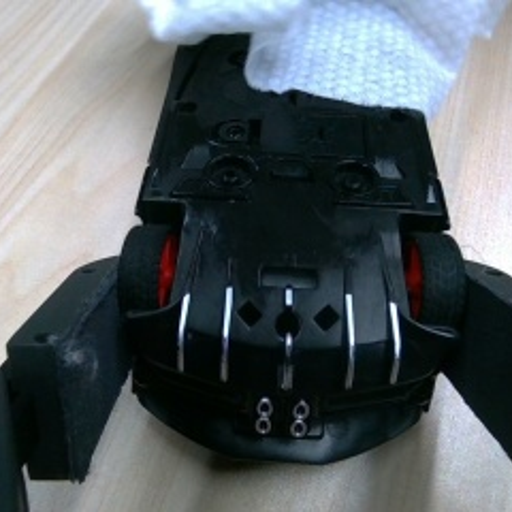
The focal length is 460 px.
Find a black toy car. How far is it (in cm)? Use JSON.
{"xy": [291, 282], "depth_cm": 7.7}
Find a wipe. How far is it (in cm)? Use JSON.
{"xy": [368, 52], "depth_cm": 12.7}
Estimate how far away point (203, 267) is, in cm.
8.0
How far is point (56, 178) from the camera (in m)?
0.152
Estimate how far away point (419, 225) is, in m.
0.087
